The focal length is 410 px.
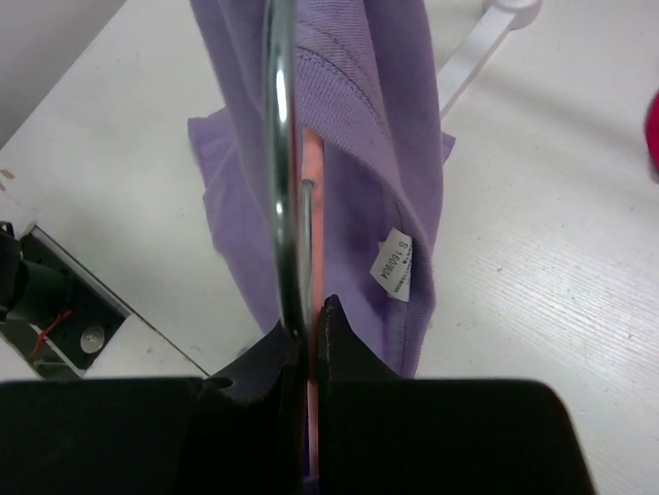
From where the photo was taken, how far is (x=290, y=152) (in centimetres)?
9.3

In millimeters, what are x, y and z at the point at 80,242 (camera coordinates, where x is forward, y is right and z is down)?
(499, -310, -10)

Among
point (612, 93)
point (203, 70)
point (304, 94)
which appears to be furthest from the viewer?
point (203, 70)

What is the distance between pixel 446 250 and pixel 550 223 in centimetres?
9.8

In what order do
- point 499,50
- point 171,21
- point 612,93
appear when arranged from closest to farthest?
point 612,93
point 499,50
point 171,21

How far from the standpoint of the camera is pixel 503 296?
368mm

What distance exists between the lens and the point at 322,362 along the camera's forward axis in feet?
0.282

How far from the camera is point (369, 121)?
12.4 cm

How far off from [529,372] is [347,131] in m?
0.311

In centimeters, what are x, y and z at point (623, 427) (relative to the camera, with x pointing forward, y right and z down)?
(31.7, 23.0, 13.9)

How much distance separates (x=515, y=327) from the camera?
358 mm

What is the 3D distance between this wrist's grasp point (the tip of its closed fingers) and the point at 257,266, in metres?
0.283

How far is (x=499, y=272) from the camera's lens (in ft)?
1.231

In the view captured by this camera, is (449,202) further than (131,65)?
No

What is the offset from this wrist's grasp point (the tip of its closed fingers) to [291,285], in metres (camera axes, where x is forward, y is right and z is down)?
(-0.048, -0.005, -0.011)

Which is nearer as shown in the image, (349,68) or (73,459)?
(73,459)

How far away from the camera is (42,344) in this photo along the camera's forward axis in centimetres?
46.7

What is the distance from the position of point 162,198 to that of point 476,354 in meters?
0.390

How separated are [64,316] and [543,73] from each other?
1.937ft

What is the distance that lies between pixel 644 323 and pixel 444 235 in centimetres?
18.0

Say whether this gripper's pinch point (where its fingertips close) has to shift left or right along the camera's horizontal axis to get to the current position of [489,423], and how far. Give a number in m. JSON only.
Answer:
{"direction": "right", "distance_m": 0.018}

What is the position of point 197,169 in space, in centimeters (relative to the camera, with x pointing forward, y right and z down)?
(49.2, -16.3, -9.8)

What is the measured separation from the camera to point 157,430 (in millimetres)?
31

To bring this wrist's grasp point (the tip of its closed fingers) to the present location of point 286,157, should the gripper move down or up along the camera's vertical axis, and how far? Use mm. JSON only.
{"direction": "up", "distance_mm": 40}

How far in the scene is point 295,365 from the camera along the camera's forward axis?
0.084m

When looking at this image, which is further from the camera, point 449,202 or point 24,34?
point 24,34

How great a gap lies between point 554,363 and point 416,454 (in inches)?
14.57
